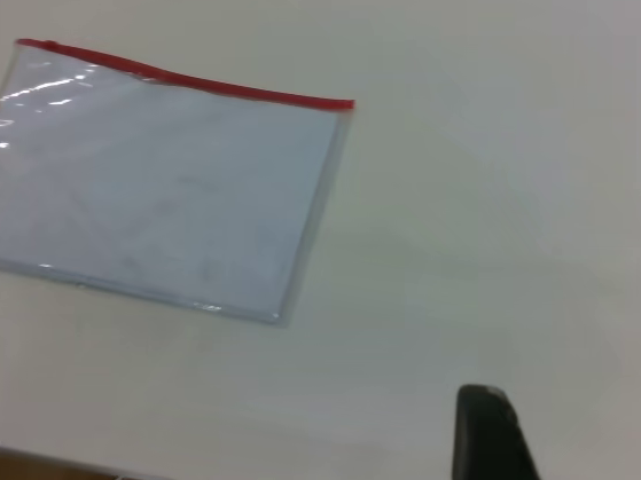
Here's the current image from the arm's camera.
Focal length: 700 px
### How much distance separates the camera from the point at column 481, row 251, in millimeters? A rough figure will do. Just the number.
552

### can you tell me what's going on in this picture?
a clear zip pouch lies flat on a pale, shiny table, with a dark gripper finger poking in at the bottom.

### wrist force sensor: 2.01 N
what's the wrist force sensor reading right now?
2.01 N

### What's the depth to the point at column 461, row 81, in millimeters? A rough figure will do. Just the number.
642

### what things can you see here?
a zip pouch, a pale tabletop, a black gripper finger

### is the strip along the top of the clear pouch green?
no, the strip along the top of the pouch is red.

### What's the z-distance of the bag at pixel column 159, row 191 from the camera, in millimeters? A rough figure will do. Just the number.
583

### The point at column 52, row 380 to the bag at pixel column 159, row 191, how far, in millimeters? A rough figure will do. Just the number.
170

